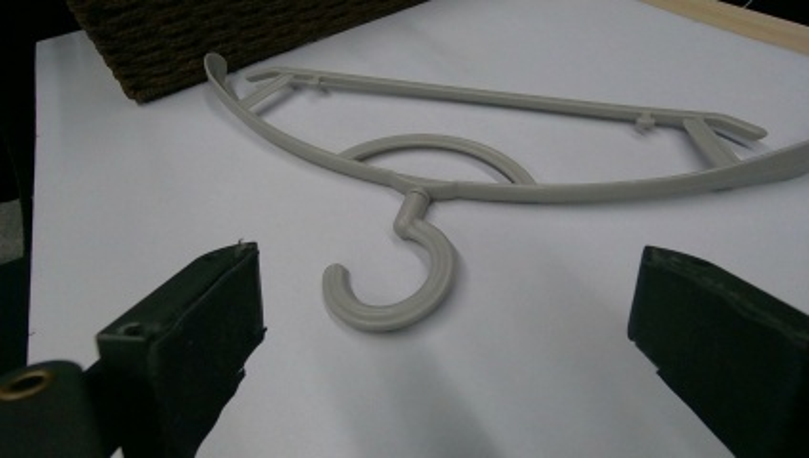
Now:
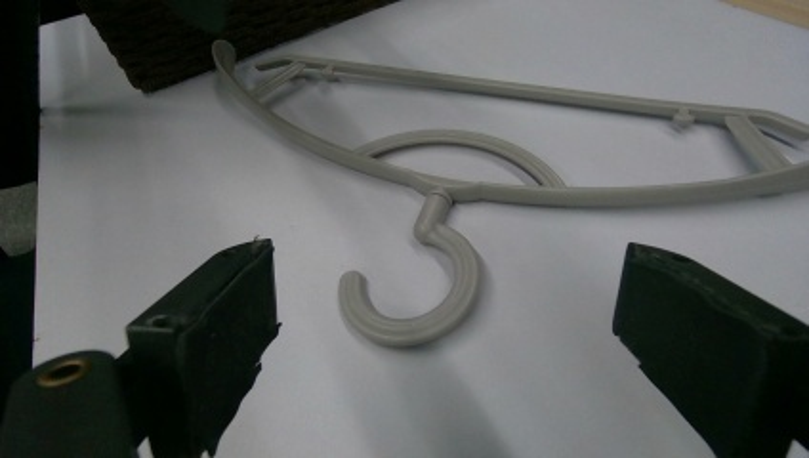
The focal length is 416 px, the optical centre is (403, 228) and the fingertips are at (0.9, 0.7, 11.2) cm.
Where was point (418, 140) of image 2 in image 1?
[399, 144]
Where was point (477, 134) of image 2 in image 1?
[455, 138]
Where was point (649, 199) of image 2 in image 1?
[614, 194]
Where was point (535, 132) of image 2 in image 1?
[509, 136]
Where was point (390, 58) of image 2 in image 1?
[374, 69]
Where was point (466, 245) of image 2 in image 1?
[443, 238]
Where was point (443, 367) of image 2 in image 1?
[420, 350]
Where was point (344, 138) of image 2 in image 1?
[329, 143]
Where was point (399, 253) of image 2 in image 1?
[379, 247]
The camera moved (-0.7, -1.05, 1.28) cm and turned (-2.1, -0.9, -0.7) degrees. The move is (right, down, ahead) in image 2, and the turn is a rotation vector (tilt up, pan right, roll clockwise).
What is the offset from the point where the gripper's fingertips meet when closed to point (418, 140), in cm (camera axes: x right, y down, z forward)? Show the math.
In image 1: (399, 144)
Lens distortion: small
Without the rotation = (399, 144) rotated by (2.1, 0.9, 0.7) degrees = (407, 128)
Parallax in y = 128 - 140 = -12 px
Pixels from centre = 128 - 228 = -100 px
Depth = (focal length · move down - pixels from centre · move ahead) / parallax = (416 · (-1.05) - (-100) · 1.28) / (-12) = (-436.8 - (-128)) / (-12) = -308.8 / (-12) = 25.7 cm
Right of the camera = (x - centre x) · depth / focal length = (418 - 403) · 25.7 / 416 = 0.9 cm
Down from the camera = (y - centre y) · depth / focal length = (140 - 228) · 25.7 / 416 = -5.4 cm
Offset = (right, down, depth) - fingertips = (0.9, -5.4, 25.7) - (0.9, 0.7, 11.2) = (0.0, -6.1, 14.5) cm
If I closed now, would that point be between the fingertips? no
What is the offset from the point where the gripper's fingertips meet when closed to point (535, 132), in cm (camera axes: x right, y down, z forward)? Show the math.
In image 1: (509, 136)
Lens distortion: small
Without the rotation = (509, 136) rotated by (2.1, 0.9, 0.7) degrees = (518, 121)
Parallax in x = 518 - 535 = -17 px
Pixels from centre = 518 - 403 = 115 px
Depth = (focal length · move right - pixels from centre · move ahead) / parallax = (416 · (-0.7) - 115 · 1.28) / (-17) = (-291.2 - 147.2) / (-17) = -438.4 / (-17) = 25.8 cm
Right of the camera = (x - centre x) · depth / focal length = (535 - 403) · 25.8 / 416 = 8.2 cm
Down from the camera = (y - centre y) · depth / focal length = (132 - 228) · 25.8 / 416 = -6.0 cm
Offset = (right, down, depth) - fingertips = (8.2, -6.0, 25.8) - (0.9, 0.7, 11.2) = (7.3, -6.7, 14.6) cm
If I closed now, would that point be between the fingertips? no
